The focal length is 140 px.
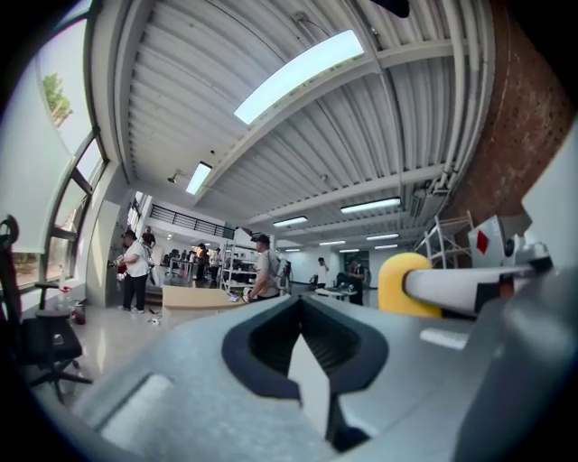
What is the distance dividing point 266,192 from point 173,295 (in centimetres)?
237.3

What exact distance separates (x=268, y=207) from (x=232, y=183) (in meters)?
1.215

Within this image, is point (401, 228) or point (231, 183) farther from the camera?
point (401, 228)

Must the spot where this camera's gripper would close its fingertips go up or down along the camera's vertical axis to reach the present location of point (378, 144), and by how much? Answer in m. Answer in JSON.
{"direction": "up", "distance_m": 1.165}

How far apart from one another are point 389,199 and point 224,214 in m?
4.142

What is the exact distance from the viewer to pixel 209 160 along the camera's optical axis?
1.821 meters

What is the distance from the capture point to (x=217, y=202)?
3.277 meters

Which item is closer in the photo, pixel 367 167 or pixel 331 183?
pixel 367 167

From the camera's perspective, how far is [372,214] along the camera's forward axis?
3427mm

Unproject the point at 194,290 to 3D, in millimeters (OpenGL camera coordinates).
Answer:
(-1361, -816, -1532)

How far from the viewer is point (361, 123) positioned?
46.49 inches

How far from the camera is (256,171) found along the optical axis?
214.0cm

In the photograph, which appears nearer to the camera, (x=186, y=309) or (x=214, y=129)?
(x=186, y=309)

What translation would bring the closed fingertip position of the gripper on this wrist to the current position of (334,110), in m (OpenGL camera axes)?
(0.408, 1.290, -0.984)

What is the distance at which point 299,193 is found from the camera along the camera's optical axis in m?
2.775

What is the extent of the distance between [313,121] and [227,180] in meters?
1.900

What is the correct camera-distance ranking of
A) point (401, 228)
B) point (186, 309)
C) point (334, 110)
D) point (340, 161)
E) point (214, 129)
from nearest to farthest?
1. point (186, 309)
2. point (334, 110)
3. point (214, 129)
4. point (340, 161)
5. point (401, 228)

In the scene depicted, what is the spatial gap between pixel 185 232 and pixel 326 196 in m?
4.564

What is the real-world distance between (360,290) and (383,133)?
2.918m

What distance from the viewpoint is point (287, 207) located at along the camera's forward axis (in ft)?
10.746

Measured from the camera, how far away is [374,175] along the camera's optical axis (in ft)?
6.504

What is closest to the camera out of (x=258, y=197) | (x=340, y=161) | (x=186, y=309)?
(x=186, y=309)

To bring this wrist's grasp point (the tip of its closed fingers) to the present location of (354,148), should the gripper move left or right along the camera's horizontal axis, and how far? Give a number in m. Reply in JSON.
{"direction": "right", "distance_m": 0.787}

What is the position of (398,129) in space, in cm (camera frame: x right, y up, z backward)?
(121.9, 118.4, -112.5)

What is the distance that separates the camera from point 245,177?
7.514 ft

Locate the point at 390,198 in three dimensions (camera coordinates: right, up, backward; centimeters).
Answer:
(166.4, 55.0, -202.9)

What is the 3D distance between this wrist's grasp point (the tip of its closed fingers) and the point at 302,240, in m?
4.544
